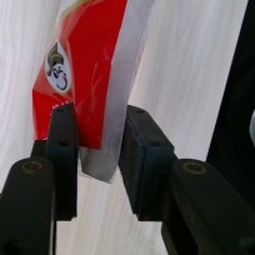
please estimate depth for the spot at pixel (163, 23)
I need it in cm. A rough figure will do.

Approx. 33 cm.

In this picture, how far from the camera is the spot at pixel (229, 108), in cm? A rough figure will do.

Approx. 43 cm.

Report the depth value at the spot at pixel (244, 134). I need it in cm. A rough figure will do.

Approx. 42 cm.

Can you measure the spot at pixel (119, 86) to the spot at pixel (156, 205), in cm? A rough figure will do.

Approx. 4 cm.

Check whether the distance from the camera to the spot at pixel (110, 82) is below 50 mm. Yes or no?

No.

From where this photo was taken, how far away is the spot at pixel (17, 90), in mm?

Approx. 324 mm.

